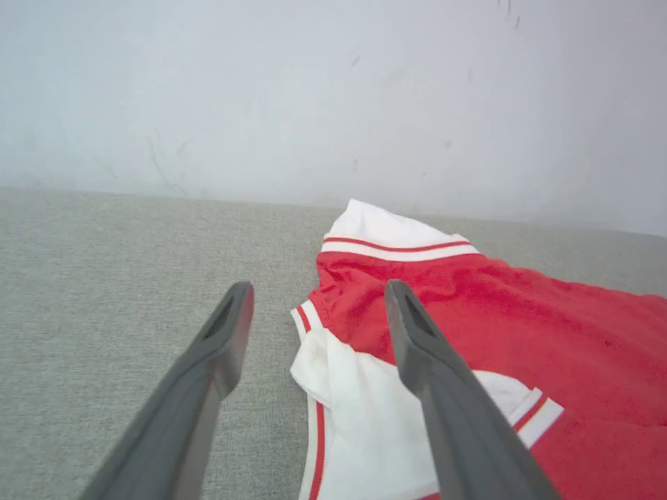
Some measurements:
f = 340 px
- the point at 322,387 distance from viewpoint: 6.8 inches
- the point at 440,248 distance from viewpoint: 10.4 inches
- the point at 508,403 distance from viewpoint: 7.3 inches
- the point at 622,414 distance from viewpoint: 7.9 inches
